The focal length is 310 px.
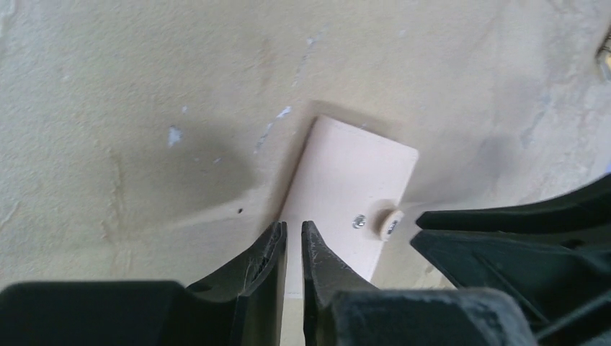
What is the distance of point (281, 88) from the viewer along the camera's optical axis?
0.152m

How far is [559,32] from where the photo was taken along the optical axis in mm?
277

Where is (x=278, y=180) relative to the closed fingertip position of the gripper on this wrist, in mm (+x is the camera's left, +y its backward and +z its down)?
(10, -23, -22)

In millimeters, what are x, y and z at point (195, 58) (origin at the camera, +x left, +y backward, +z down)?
(47, -127, -49)

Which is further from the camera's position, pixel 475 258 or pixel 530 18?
pixel 530 18

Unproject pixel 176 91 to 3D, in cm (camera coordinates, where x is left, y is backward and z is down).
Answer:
(5.6, -12.8, -3.5)

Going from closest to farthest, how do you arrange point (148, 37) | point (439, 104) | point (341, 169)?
point (148, 37) < point (341, 169) < point (439, 104)

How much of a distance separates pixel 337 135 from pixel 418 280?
0.685ft

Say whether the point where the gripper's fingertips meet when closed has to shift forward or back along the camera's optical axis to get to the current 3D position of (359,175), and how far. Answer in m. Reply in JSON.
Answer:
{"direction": "forward", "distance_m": 0.031}

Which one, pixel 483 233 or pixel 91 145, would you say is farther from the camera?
pixel 483 233

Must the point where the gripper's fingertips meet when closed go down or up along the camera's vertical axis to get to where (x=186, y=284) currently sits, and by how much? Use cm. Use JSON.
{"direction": "down", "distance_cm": 3.3}

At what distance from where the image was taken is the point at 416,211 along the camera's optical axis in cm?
25.8

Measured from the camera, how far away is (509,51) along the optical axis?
0.806ft

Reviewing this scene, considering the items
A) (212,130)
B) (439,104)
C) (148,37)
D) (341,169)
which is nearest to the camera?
(148,37)

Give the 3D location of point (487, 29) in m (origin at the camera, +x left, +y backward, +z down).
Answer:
(-0.128, -0.221, -0.106)

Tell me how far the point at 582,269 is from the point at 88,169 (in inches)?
9.28

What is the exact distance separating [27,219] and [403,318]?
0.145 m

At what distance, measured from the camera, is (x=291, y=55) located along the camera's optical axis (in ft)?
0.489

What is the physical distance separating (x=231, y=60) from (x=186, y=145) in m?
0.042

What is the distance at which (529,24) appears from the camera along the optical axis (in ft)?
0.809

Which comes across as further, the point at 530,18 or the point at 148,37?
the point at 530,18

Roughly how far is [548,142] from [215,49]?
38.7cm

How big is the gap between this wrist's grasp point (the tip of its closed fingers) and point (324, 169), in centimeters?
4.1

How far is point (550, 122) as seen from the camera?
1.106 feet

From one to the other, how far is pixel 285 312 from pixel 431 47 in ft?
0.666

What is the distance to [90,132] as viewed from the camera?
11.7 centimetres

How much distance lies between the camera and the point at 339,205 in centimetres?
17.9
